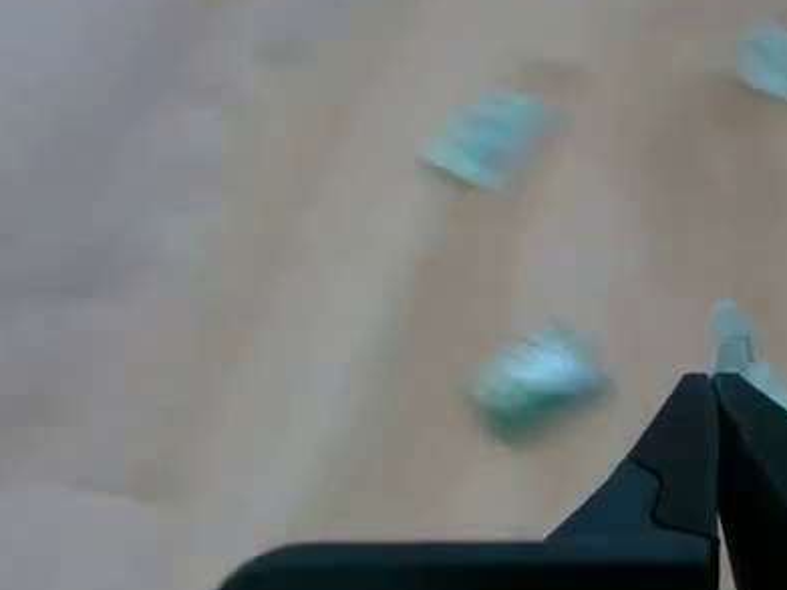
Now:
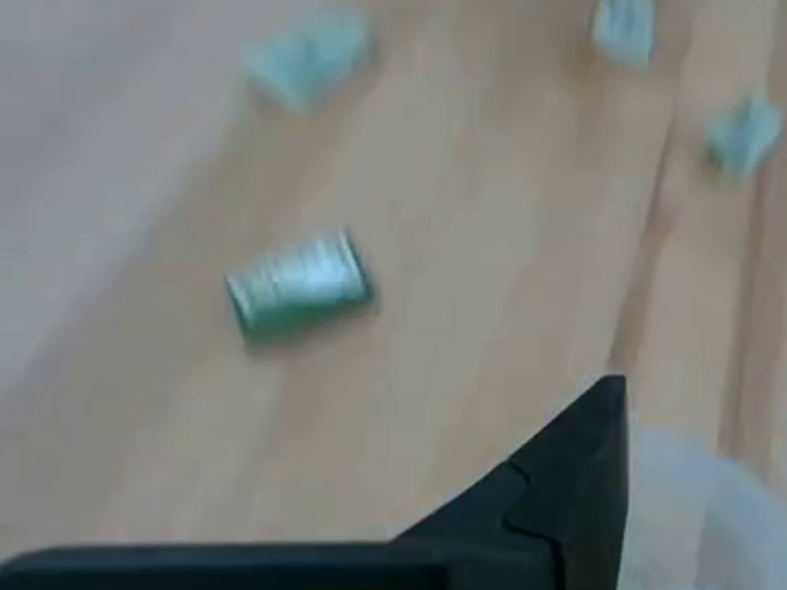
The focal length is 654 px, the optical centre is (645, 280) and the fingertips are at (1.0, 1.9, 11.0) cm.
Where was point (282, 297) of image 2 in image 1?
[525, 389]
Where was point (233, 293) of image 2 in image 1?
[481, 393]
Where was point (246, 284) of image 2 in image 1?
[486, 383]
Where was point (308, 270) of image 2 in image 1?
[544, 364]
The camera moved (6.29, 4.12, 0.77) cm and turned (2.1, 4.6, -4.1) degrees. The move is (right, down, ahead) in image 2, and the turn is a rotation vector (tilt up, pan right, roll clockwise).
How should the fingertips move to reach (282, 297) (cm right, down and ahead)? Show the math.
In image 1: (525, 389)
Lens distortion: small
Corrected for the turn = (525, 389) rotated by (-2.1, -4.6, 4.1) degrees = (460, 405)
Shift in x = 460 − 282 = 178 px
Pixels from centre = 460 − 645 = -185 px
Depth = (focal length × move right − pixels from centre × move ahead) ÷ shift = (654 × 6.29 − (-185) × 0.77) ÷ 178 = (4113.66 − (-142.45)) ÷ 178 = 4256.11 ÷ 178 = 23.9 cm
Right of the camera = (x − centre x) × depth ÷ focal length = (282 − 645) × 23.9 ÷ 654 = -13.3 cm
Down from the camera = (y − centre y) × depth ÷ focal length = (297 − 280) × 23.9 ÷ 654 = 0.6 cm
Offset = (right, down, depth) − fingertips = (-13.3, 0.6, 23.9) − (1.0, 1.9, 11.0) = (-14.3, -1.3, 12.9) cm
Between the fingers? no
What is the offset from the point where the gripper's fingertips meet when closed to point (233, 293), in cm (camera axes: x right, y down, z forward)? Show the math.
In image 1: (481, 393)
Lens distortion: small
Corrected for the turn = (481, 393) rotated by (-2.1, -4.6, 4.1) degrees = (414, 407)
Shift in x = 414 − 233 = 181 px
Pixels from centre = 414 − 645 = -231 px
Depth = (focal length × move right − pixels from centre × move ahead) ÷ shift = (654 × 6.29 − (-231) × 0.77) ÷ 181 = (4113.66 − (-177.87)) ÷ 181 = 4291.53 ÷ 181 = 23.7 cm
Right of the camera ≈ -15.1 cm
Down from the camera ≈ 0.5 cm
Offset = (right, down, depth) − fingertips = (-15.1, 0.5, 23.7) − (1.0, 1.9, 11.0) = (-16.1, -1.4, 12.7) cm
Between the fingers? no
